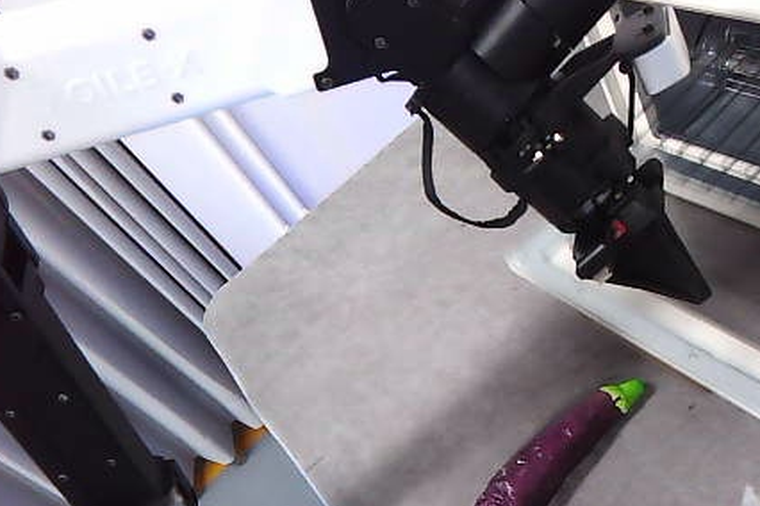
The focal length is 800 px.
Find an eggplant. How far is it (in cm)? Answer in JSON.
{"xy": [521, 489], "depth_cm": 55.4}
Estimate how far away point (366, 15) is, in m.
0.374
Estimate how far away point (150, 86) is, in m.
0.347
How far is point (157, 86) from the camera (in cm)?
34.8
